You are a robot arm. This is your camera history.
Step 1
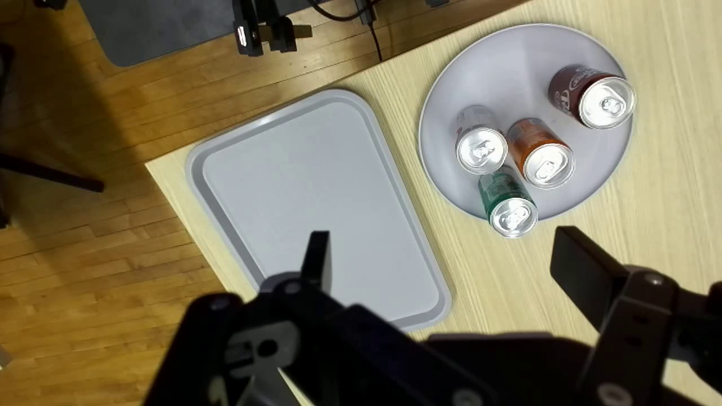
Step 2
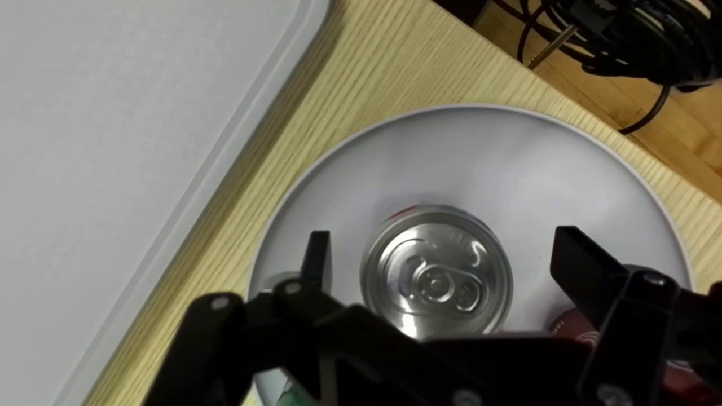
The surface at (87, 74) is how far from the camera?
Looks like 0.251 m.

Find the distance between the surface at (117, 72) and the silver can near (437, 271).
Roughly 0.228 m.

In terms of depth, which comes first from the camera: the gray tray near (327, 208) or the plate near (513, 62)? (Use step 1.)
Pretty sure it's the plate.

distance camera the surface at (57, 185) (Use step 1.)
The camera is 1.555 m from the surface at (57, 185).

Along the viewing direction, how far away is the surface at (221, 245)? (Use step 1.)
0.683 m, roughly.

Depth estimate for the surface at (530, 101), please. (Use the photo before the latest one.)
0.526 m or so.

